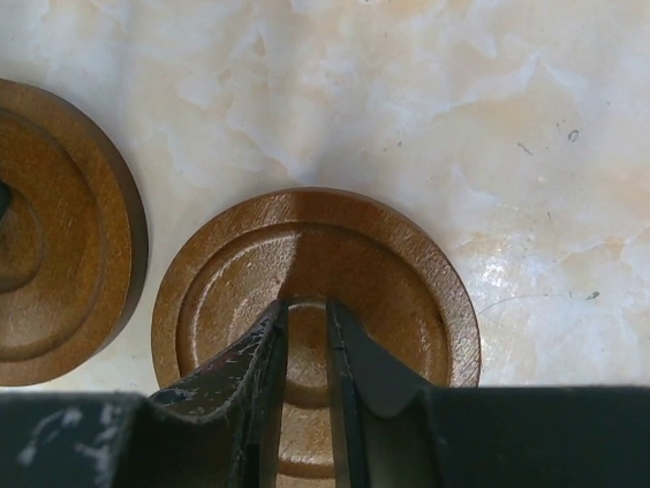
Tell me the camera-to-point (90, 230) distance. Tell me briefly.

Point (90, 230) sits about 0.149m away.

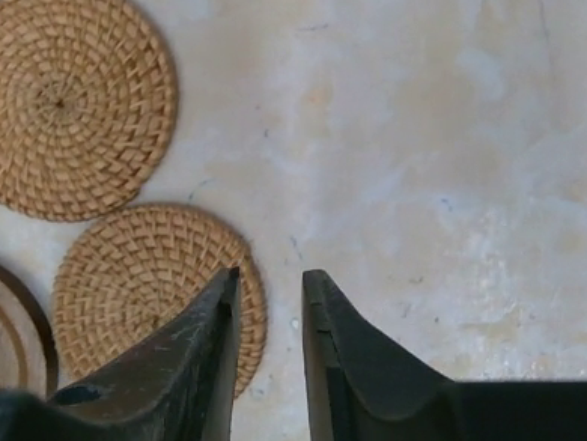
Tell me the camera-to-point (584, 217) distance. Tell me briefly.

Point (584, 217) sits about 0.248m away.

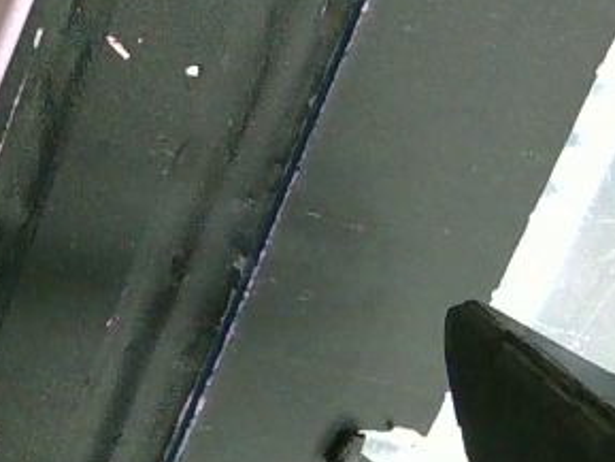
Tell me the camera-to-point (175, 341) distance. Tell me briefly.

Point (175, 341) sits about 0.160m away.

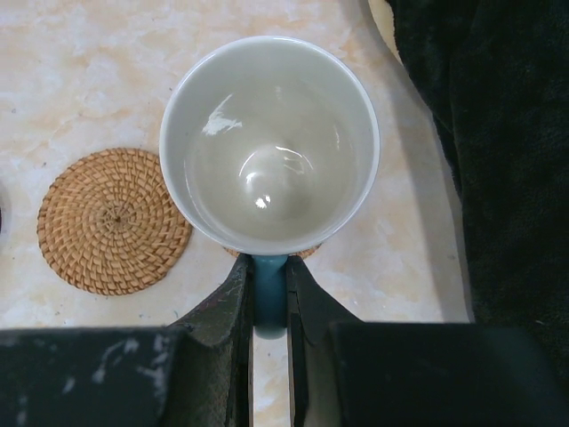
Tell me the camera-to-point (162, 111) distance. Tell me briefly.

Point (162, 111) sits about 0.271m away.

